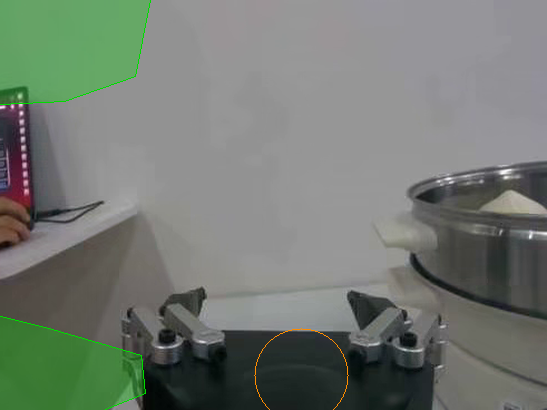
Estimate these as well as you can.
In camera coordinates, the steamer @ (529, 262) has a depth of 25.2 cm.
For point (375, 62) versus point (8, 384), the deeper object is point (8, 384).
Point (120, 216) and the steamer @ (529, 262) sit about 59.5 cm from each other.
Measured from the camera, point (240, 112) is 67.0 cm away.
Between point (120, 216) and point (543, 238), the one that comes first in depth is point (543, 238).
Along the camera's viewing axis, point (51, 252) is 45.9 cm out.
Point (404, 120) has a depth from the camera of 64.4 cm.
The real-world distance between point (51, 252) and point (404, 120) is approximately 58.5 cm.
